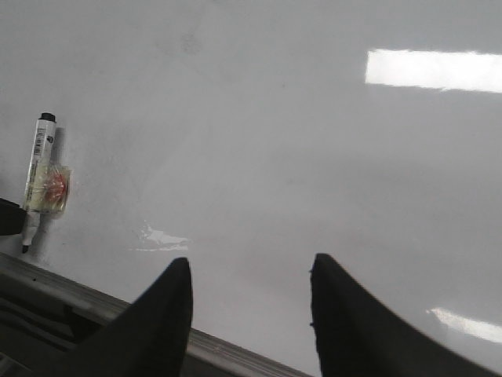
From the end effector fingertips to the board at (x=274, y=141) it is 20.0 cm.
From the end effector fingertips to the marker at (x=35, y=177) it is 31.6 cm.
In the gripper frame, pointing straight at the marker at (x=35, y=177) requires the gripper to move down.
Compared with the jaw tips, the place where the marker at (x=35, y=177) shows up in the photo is higher.
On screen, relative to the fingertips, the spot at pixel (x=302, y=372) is lower.
